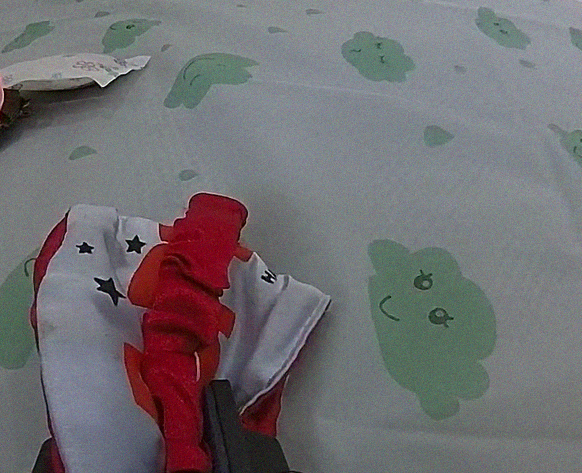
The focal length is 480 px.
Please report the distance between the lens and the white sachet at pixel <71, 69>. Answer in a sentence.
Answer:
Along the camera's viewing axis, the white sachet at pixel <71, 69> is 0.22 m out.
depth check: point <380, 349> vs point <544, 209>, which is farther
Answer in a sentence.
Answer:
Between point <380, 349> and point <544, 209>, the more distant from the lens is point <544, 209>.
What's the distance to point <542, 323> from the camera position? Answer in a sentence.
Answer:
Point <542, 323> has a depth from the camera of 0.14 m.
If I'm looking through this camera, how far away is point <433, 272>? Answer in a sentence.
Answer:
Judging by eye, point <433, 272> is 0.16 m from the camera.
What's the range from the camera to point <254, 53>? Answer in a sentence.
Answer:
The distance between the camera and point <254, 53> comes out to 0.27 m.
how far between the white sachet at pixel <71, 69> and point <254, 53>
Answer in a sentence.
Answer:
The distance from the white sachet at pixel <71, 69> to point <254, 53> is 0.11 m.
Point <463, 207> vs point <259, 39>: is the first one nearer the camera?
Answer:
Yes
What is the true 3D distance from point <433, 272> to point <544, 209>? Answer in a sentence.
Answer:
Measured in 3D, the distance from point <433, 272> to point <544, 209> is 0.07 m.
